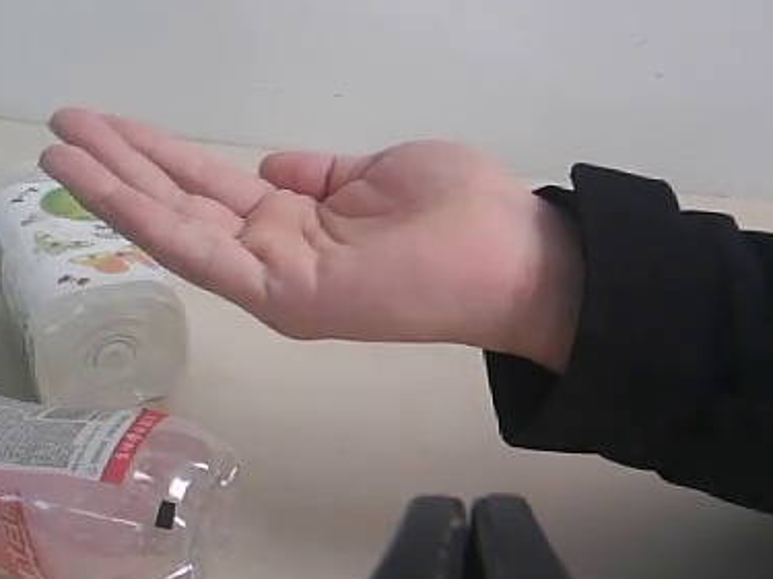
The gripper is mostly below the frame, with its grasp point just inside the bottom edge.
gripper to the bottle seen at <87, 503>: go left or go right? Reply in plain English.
Compared with the jaws, the bottle seen at <87, 503> is off to the left.

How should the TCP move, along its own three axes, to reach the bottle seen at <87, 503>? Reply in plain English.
In the end effector's frame, the offset from the fingertips to the bottle seen at <87, 503> is 104 mm to the left, 86 mm down and 148 mm forward.

